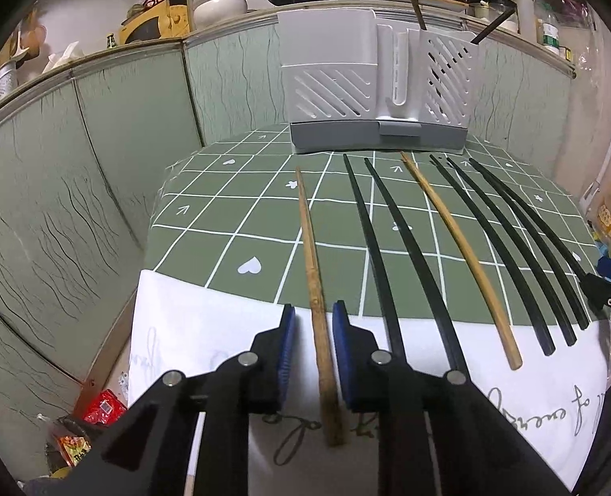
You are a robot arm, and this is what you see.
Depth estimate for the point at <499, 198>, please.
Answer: 19.3 centimeters
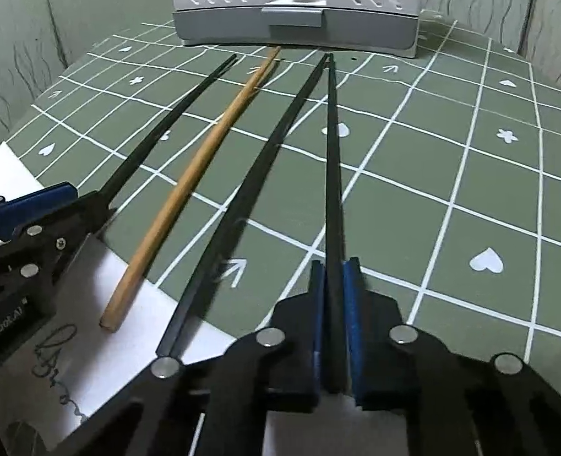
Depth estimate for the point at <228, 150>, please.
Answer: 18.4 centimeters
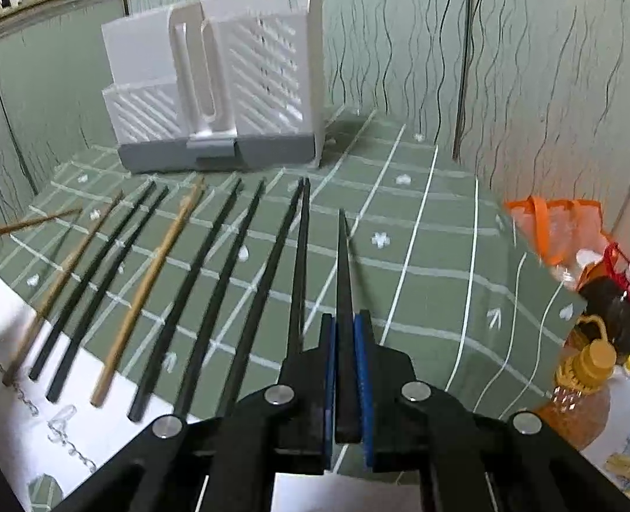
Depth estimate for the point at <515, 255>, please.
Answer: 25.2 centimeters
